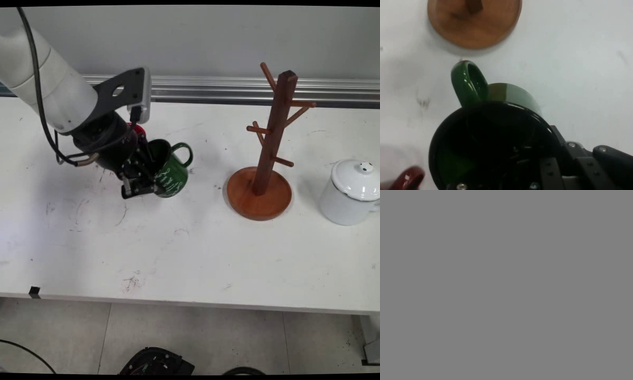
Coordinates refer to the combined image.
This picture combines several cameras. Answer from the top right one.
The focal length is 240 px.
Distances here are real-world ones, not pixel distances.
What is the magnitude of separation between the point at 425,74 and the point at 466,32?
9.0 cm

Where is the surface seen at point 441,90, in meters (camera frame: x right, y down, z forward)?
(-0.098, -0.007, 0.360)

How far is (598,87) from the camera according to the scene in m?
0.344

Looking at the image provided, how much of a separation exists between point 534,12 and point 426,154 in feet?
0.885

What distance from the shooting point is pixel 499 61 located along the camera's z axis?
1.197ft

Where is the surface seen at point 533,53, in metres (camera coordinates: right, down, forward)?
(0.041, -0.063, 0.364)

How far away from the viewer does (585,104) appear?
34.0 cm

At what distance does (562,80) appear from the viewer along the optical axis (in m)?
0.351

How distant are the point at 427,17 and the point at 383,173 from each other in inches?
9.69

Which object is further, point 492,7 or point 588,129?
point 492,7

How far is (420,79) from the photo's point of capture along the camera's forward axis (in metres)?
0.367

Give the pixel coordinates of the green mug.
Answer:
[498,131]

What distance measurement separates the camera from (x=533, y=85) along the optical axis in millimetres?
352

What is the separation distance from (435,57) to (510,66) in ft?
0.390

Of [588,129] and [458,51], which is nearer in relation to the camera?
[588,129]

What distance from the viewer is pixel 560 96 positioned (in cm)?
34.5

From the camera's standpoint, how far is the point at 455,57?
14.62 inches

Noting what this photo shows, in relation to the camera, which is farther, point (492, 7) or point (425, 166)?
point (492, 7)
